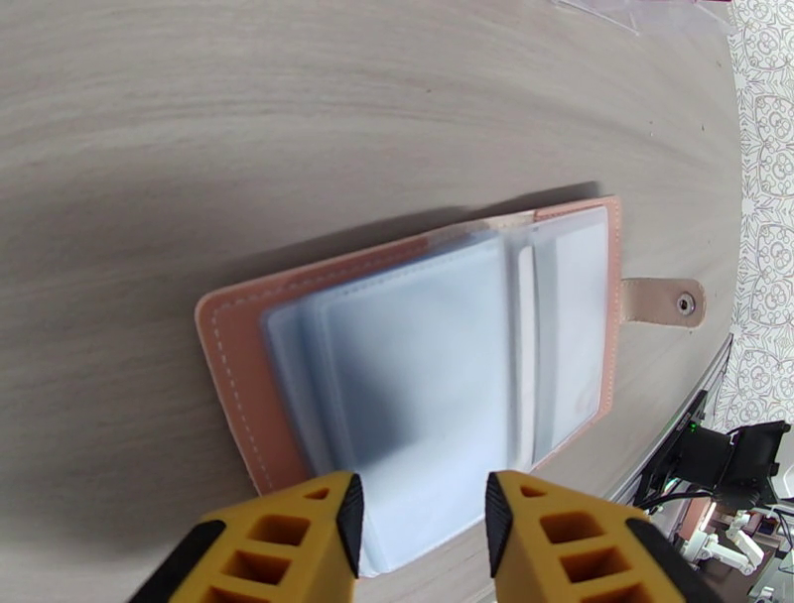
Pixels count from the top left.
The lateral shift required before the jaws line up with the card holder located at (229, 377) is 40 millimeters left.
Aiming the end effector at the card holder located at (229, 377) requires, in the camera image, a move up.
